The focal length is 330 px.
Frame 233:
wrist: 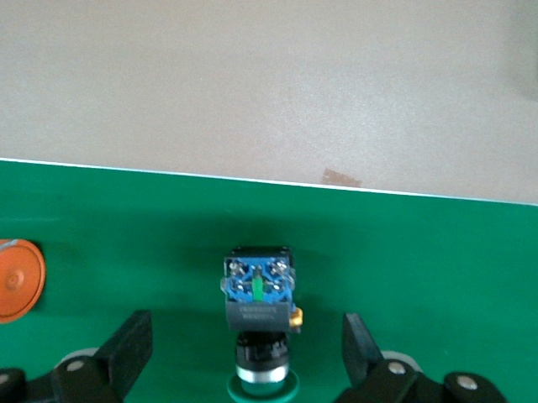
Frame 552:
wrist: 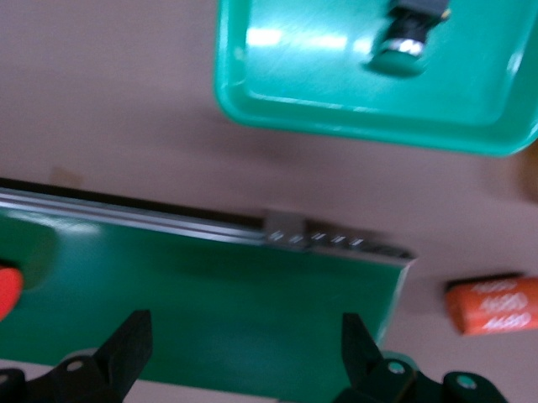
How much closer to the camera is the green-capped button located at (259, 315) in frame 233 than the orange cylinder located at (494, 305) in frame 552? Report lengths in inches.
5.6

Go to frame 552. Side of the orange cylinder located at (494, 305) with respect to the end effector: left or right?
right

